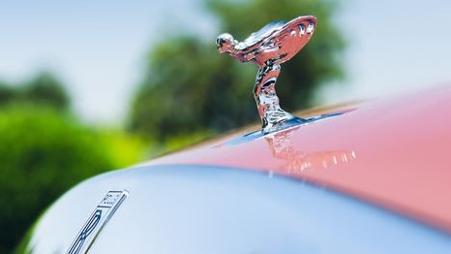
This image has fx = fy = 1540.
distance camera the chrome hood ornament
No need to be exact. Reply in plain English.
Relative to the camera, the chrome hood ornament sits at a depth of 1.2 m.
